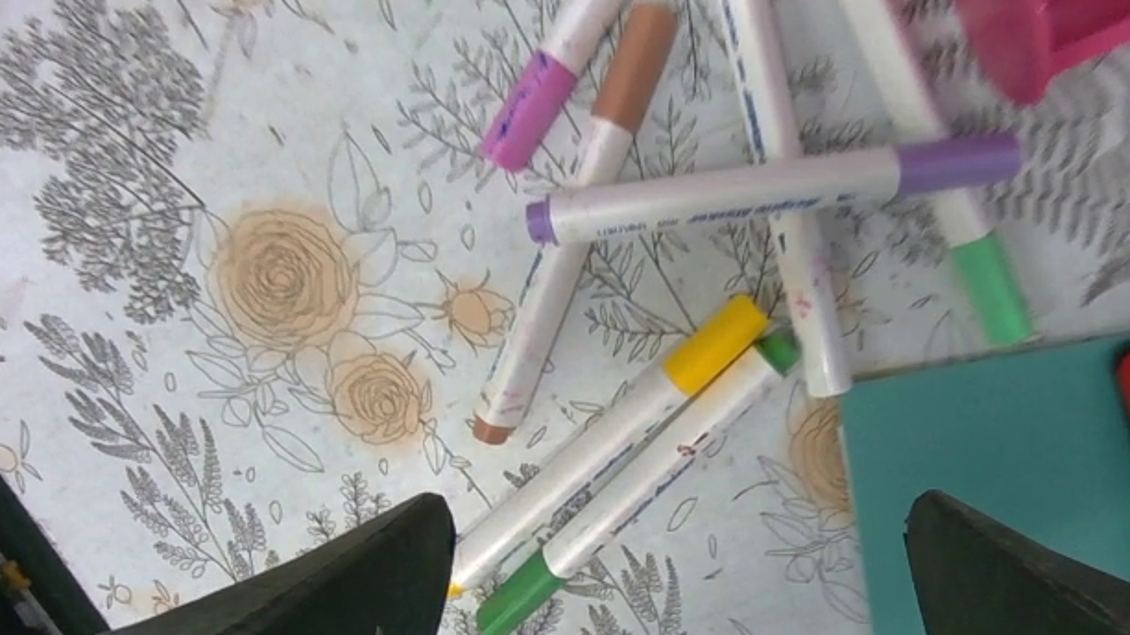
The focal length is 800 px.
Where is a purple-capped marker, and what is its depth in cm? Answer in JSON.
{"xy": [863, 176], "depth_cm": 19.3}
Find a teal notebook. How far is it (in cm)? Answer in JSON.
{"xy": [999, 429], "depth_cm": 22.6}
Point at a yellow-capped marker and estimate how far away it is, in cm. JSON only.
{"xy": [678, 375], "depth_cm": 21.8}
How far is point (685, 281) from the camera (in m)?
0.222
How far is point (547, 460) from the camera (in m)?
0.234
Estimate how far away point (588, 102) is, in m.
0.212
